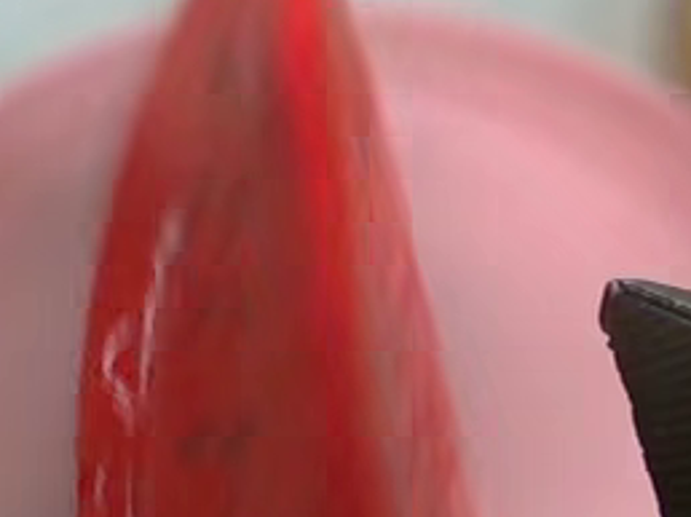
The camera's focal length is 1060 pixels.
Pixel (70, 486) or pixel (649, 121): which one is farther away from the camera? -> pixel (649, 121)
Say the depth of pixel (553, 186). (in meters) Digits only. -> 0.223
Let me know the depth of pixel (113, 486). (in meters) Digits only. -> 0.174
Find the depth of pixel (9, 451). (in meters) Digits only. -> 0.180
